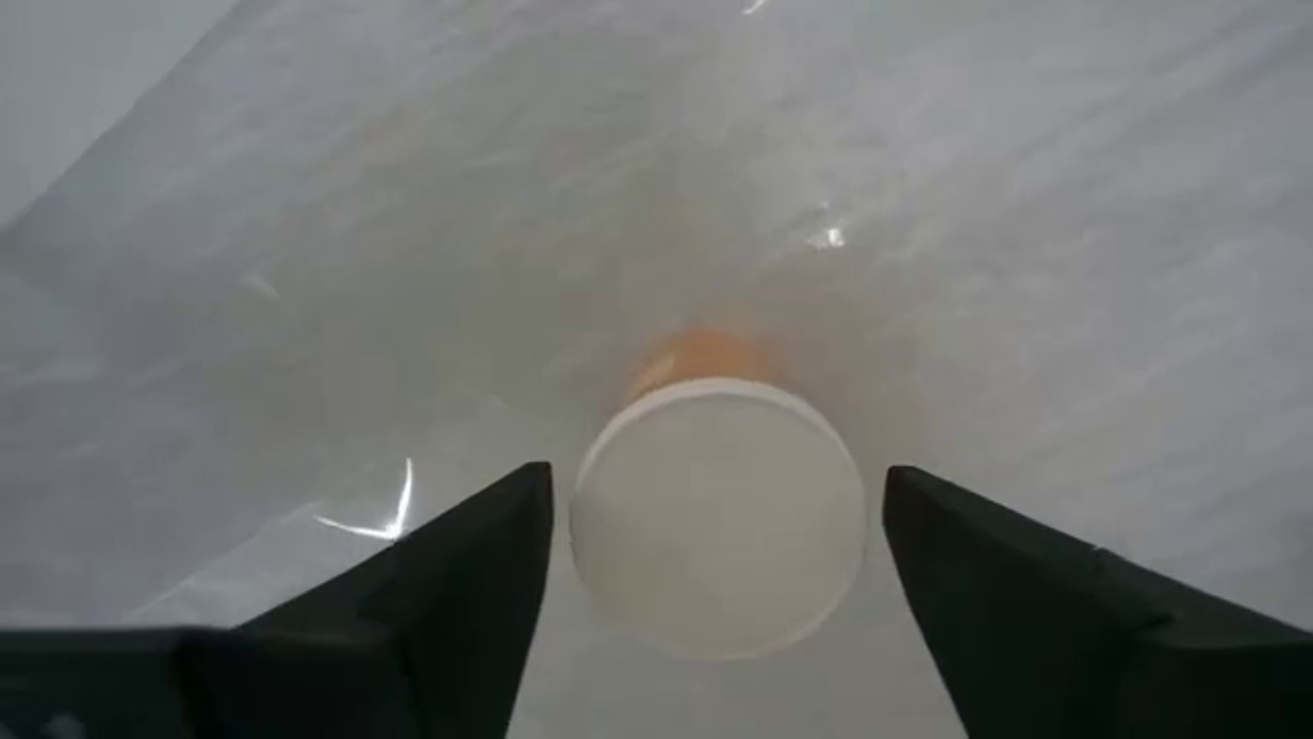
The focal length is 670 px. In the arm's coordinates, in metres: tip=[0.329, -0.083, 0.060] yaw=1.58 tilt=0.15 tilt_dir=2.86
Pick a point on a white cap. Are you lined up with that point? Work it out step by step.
White cap: at (714, 538)
Where the gripper would land: (720, 482)
Error right in the image ≈ -0.001 m
Error up in the image ≈ -0.011 m
Image right, in the arm's axes = (cos(yaw), sin(yaw)) = (cos(1.58), sin(1.58)) = (-0.009, 1.000)
Image up, in the arm's axes = (-sin(yaw), cos(yaw)) = (-1.000, -0.009)
Move = error right * image right + error up * image up = -0.001 * (-0.009, 1.000) + (-0.011) * (-1.000, -0.009) = (0.011, -0.001) m
Target = tip + move = (0.329, -0.083) + (0.011, -0.001) = (0.340, -0.084) m
Distance to move = sqrt(0.011^2 + (-0.001)^2) = 0.011 m
Lined up (within 0.02 m)? 0.011 < 0.02, so yes
